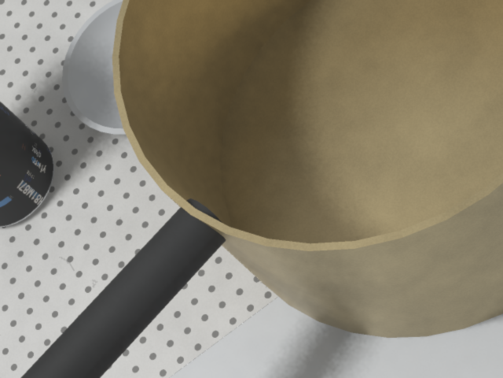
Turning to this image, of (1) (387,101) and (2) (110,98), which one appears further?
(2) (110,98)

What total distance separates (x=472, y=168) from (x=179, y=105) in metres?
0.135

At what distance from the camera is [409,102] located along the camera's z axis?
657 mm

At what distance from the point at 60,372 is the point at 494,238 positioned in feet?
0.560

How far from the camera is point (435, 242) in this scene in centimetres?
52.0

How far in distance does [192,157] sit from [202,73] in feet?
0.143

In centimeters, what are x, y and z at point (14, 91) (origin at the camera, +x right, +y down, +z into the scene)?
(-12.5, -5.1, 74.4)

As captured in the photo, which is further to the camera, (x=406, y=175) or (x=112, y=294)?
(x=406, y=175)

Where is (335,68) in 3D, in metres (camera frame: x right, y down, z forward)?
(0.040, -0.058, 0.678)

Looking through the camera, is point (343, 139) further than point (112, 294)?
Yes

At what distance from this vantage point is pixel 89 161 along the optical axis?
2.328 ft

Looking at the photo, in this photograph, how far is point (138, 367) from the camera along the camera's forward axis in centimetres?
65.4

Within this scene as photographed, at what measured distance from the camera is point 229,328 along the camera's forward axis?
0.646 m

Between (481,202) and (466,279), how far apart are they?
0.062m

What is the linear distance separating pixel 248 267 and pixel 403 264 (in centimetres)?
8.5

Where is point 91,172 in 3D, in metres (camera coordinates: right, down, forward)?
(-0.080, -0.008, 0.706)

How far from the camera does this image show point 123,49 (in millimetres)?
589

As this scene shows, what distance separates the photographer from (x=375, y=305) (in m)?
0.576

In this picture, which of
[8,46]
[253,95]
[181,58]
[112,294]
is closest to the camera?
[112,294]

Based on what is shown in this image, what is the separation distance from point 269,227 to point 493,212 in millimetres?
160

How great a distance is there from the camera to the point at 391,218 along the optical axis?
636 millimetres

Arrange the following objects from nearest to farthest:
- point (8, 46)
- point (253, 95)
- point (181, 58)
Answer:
point (181, 58) → point (253, 95) → point (8, 46)

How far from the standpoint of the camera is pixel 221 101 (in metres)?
0.680
